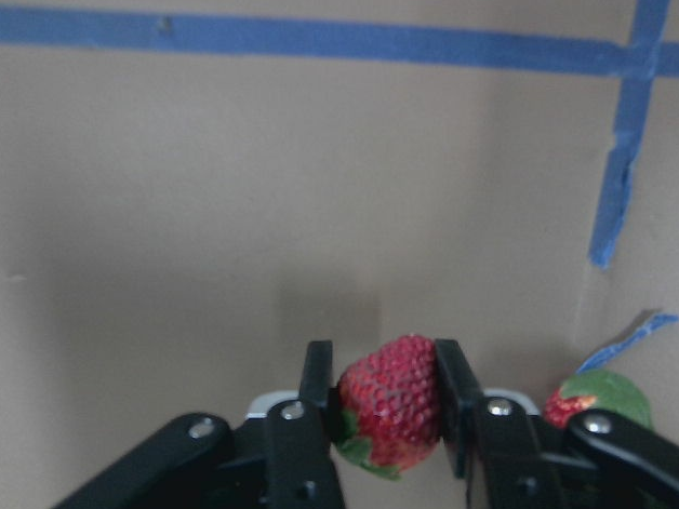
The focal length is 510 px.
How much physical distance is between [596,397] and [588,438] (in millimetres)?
60

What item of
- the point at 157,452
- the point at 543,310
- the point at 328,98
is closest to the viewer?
the point at 157,452

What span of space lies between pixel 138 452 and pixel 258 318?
0.219 feet

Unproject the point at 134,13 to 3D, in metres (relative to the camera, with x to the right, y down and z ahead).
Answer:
(-0.056, -0.066, 0.139)

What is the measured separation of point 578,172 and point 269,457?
0.122m

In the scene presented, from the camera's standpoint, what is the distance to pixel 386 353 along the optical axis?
0.482ft

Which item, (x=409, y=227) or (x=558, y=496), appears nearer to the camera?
(x=558, y=496)

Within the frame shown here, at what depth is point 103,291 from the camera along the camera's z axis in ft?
0.528

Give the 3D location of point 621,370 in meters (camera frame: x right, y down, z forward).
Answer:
(0.097, 0.040, 0.173)

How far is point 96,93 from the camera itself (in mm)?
144

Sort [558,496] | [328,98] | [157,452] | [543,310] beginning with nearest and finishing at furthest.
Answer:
[558,496] < [157,452] < [328,98] < [543,310]

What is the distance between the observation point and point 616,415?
0.355ft

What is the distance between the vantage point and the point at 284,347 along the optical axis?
16.8 centimetres

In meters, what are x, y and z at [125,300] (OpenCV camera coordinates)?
(-0.068, 0.015, 0.162)

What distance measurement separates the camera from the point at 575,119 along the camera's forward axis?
149mm

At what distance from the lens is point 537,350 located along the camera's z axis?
0.170 m

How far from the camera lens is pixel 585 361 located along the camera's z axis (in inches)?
6.76

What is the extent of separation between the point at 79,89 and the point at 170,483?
0.111m

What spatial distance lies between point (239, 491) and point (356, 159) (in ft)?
0.308

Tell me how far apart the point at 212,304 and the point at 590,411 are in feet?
0.364

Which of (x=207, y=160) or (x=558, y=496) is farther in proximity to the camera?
(x=207, y=160)

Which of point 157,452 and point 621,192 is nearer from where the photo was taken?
point 157,452

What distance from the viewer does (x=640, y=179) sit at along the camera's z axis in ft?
0.508
